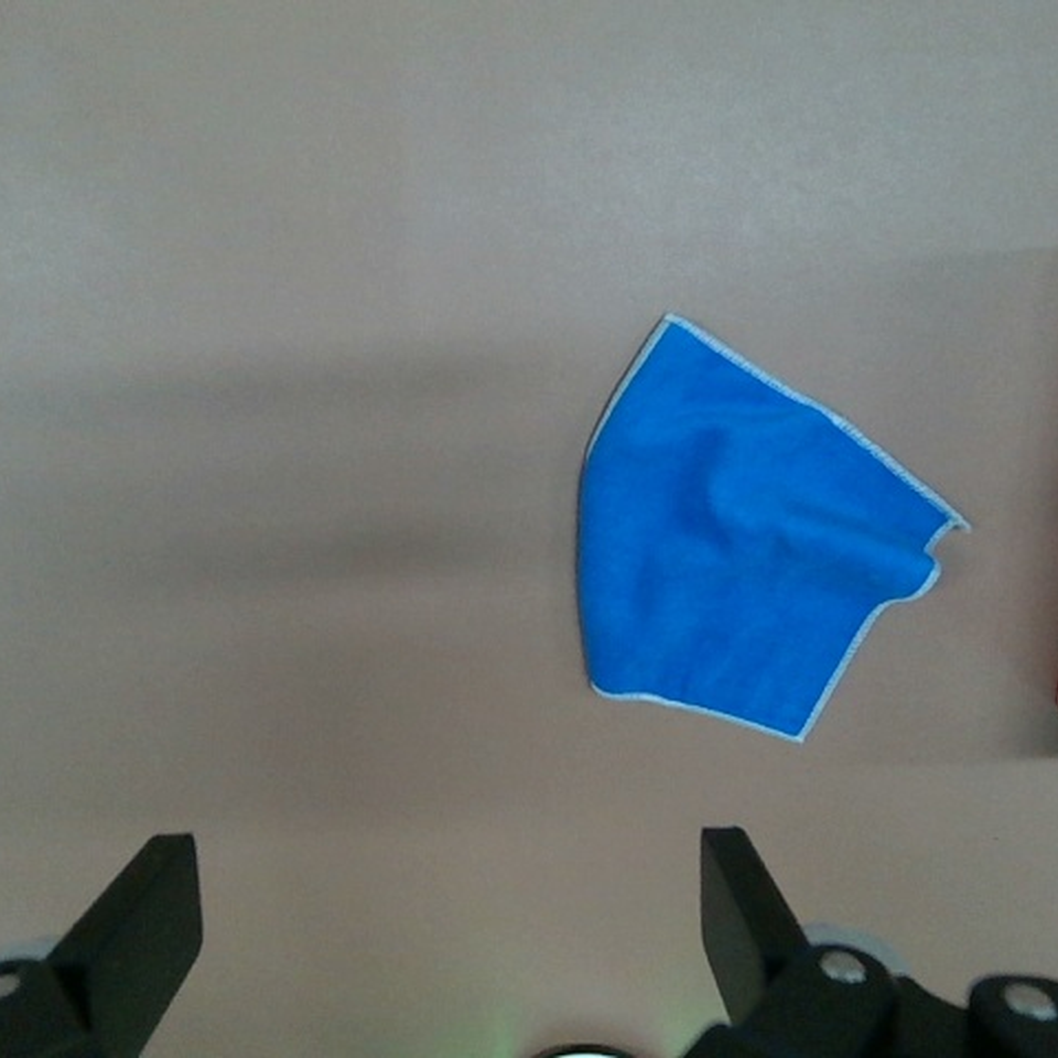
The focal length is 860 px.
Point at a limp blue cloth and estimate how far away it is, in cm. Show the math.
Position in the image: (748, 541)
Edges: (641, 697), (823, 408)
Span in pixels = √((823 - 641)² + (697 - 408)²) = 342 px
True span ≈ 22.1 cm
Depth = focal length × true span / span in pixels = 860 × 22.1 / 342 = 55.6 cm
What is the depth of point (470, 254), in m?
0.50
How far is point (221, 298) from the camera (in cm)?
51.7
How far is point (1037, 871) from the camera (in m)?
0.61
